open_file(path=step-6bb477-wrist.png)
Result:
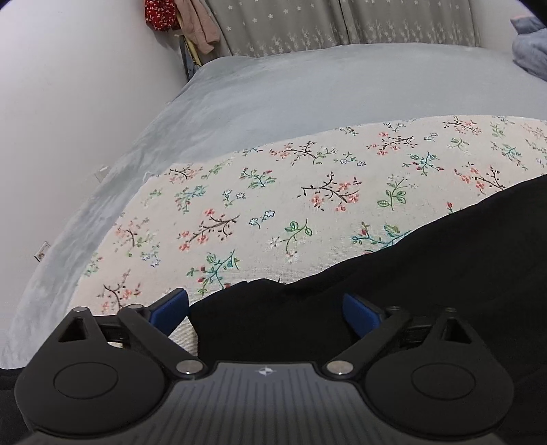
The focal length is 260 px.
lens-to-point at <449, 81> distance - 12.9 inches
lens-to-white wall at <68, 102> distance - 30.3 inches
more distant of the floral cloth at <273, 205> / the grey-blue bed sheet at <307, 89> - the grey-blue bed sheet
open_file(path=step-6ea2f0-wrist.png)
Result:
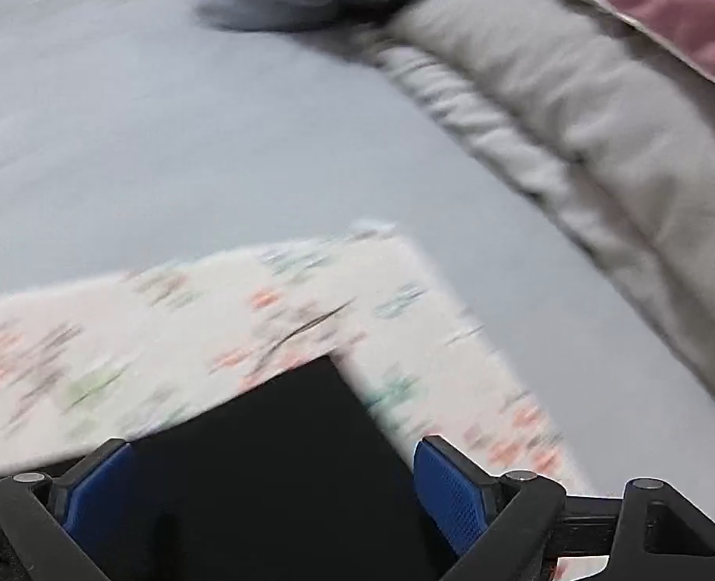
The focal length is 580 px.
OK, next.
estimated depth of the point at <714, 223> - 8.0 inches
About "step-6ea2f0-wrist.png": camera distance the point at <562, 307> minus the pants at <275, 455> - 2.7 inches
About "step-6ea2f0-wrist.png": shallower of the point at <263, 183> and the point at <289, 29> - the point at <263, 183>
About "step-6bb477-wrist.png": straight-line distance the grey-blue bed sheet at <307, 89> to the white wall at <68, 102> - 42.5 inches
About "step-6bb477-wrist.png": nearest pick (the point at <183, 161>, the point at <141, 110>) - the point at <183, 161>
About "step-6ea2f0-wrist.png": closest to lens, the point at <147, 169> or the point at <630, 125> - the point at <630, 125>
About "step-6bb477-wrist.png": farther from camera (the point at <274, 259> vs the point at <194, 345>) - the point at <274, 259>
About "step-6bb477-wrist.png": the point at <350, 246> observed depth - 6.7 inches
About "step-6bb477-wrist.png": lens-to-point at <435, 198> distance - 6.7 inches
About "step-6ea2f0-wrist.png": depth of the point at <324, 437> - 7.5 inches
